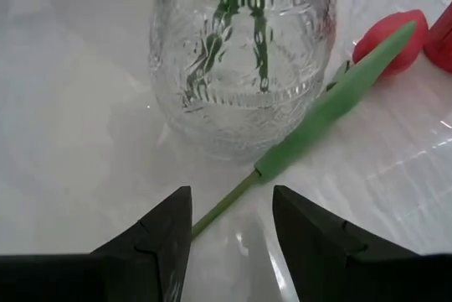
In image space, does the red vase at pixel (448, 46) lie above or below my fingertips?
The red vase at pixel (448, 46) appears above the fingertips in the photo.

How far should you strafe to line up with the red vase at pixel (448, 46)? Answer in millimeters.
In the left-right direction, the red vase at pixel (448, 46) is displaced from the claw by 146 millimeters to the right.

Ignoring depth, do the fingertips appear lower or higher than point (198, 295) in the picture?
In the picture, the fingertips appear higher than point (198, 295).

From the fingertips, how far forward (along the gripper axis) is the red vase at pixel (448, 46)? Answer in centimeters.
Moving straight along its axis, the tool tip reaches the level of the red vase at pixel (448, 46) after 9.3 centimeters.

